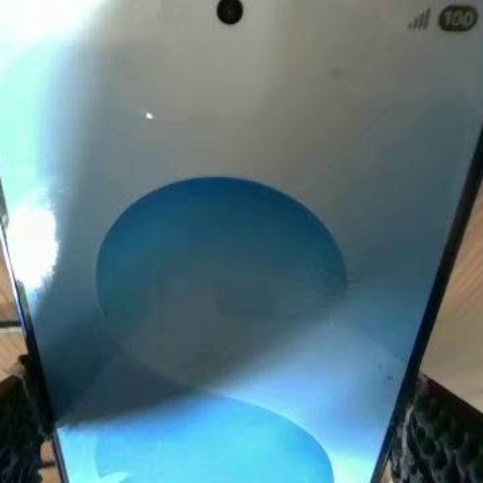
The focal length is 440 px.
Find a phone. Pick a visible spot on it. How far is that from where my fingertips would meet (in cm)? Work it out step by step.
Where the fingertips would meet: at (219, 396), depth ≈ 9.5 cm
Phone: at (236, 142), depth ≈ 6.2 cm
Forward = object depth - fingertip depth = 6.2 - 9.5 = -3.3 cm
Right of the fingertips ≈ 0.3 cm
Down from the fingertips ≈ -4.8 cm
Straight-line distance = √(forward² + right² + down²) = √((-3.3)² + 0.3² + (-4.8)²) = 5.8 cm
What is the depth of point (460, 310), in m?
0.23
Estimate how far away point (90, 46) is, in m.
0.06
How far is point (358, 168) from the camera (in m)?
0.06
